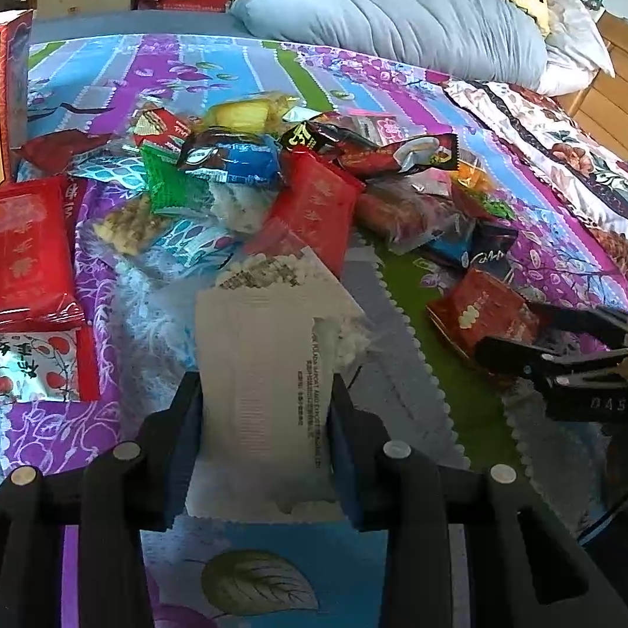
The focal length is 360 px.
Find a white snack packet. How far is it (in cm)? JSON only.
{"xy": [264, 323], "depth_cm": 10.4}
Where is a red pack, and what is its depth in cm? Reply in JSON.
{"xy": [27, 247], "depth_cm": 17.3}
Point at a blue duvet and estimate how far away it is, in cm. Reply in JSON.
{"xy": [387, 19], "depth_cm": 64.9}
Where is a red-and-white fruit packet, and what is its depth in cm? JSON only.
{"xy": [18, 370], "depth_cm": 11.9}
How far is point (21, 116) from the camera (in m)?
0.225
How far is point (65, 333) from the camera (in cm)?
15.2
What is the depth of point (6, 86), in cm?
16.8
